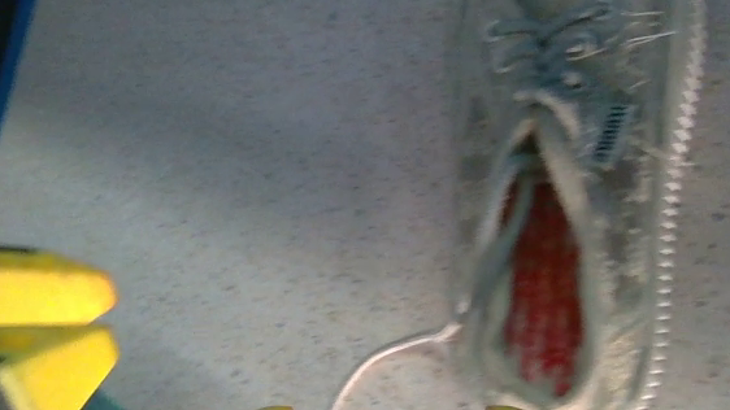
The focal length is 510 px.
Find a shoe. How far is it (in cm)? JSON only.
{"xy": [577, 40], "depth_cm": 18.1}
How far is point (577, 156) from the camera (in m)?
0.16
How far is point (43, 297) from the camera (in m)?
0.20
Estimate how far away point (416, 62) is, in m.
0.28
